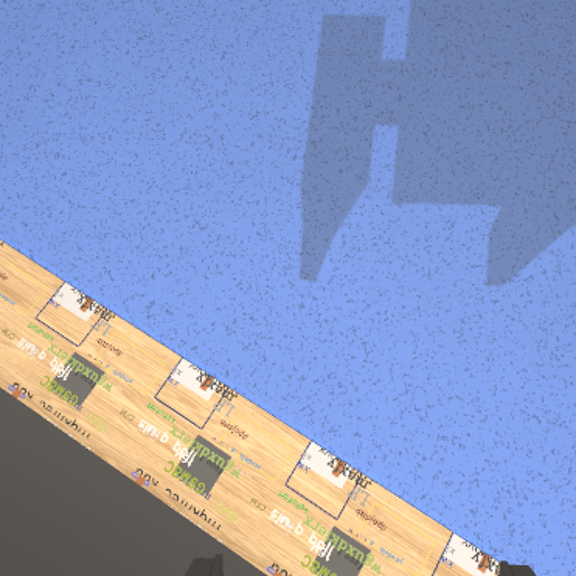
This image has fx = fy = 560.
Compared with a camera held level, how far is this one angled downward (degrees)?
73 degrees
